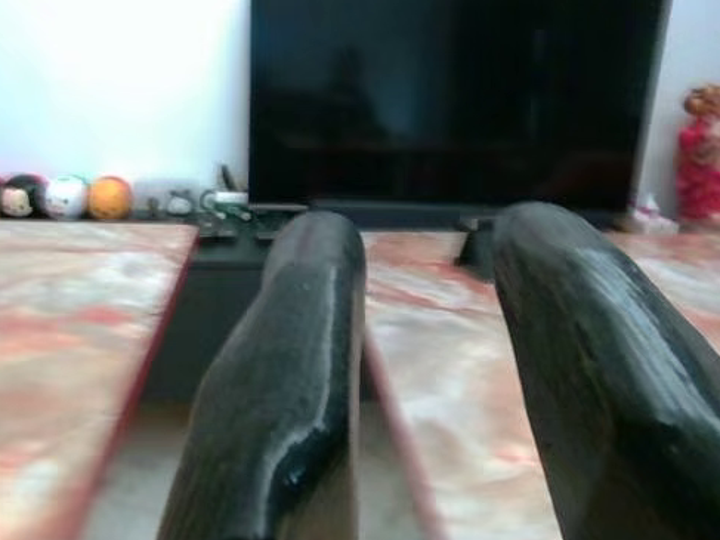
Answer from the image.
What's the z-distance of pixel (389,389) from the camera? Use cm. The range from the camera to pixel (389,389) is 49.2 centimetres.
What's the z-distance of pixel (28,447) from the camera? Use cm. The range from the camera to pixel (28,447) is 39.2 centimetres.
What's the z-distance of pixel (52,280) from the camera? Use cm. The range from the camera to pixel (52,280) is 69.6 centimetres.
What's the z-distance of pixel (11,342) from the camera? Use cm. The range from the camera to pixel (11,342) is 53.1 centimetres.
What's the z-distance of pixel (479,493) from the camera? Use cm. The range from the camera to pixel (479,493) is 38.0 centimetres.
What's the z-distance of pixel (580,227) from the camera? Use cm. The range from the camera to pixel (580,227) is 8.4 centimetres.
